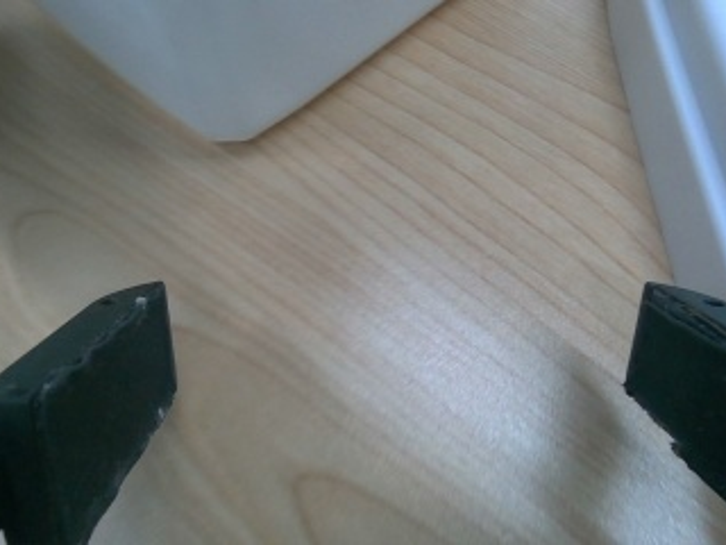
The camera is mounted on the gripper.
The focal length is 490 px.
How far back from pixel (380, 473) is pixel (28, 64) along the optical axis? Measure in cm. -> 5.5 cm.
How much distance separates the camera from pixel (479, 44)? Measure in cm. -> 15.6 cm.
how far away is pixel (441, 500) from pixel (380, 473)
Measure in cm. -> 1.3 cm.
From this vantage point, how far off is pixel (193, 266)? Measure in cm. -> 12.2 cm.
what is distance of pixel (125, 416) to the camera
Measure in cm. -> 7.2 cm.
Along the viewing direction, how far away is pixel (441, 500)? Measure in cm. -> 9.7 cm.
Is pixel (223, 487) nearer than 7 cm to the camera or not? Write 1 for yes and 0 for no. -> 0
